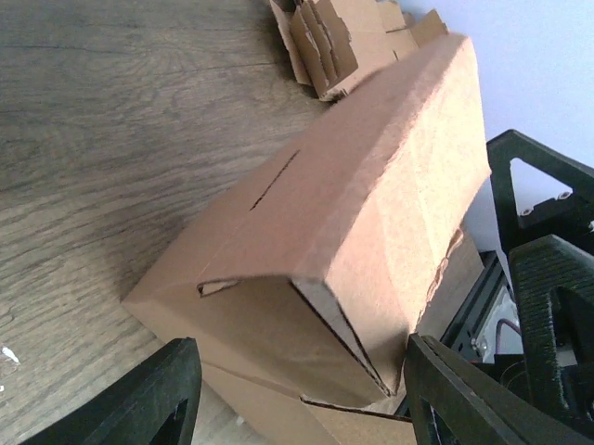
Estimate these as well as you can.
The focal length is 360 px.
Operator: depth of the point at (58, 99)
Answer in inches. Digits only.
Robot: 9.9
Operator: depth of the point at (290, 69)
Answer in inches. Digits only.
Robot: 16.6
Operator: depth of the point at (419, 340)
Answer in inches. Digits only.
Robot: 3.4
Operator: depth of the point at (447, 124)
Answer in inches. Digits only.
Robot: 4.5
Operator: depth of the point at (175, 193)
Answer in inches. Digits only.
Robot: 11.6
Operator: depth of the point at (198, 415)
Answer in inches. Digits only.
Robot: 10.4
